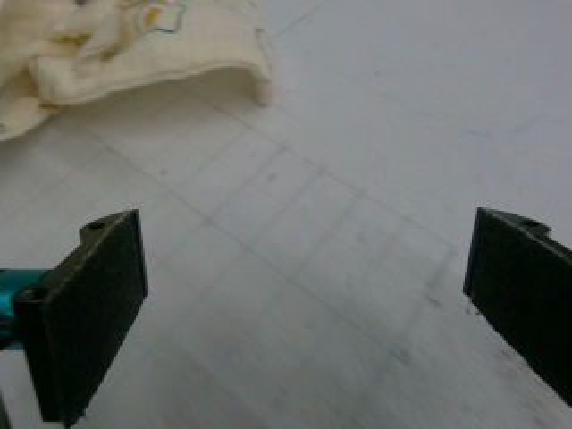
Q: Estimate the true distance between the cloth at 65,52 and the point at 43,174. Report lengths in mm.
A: They're about 60 millimeters apart.
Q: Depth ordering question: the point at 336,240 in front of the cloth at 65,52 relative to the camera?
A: Yes.
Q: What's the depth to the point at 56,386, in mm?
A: That's 62 millimeters.
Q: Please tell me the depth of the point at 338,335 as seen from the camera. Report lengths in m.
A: Roughly 0.124 meters.
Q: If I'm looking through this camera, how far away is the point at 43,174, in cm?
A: Maybe 15.2 centimeters.
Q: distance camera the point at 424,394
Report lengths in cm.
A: Depth: 11.6 centimeters.
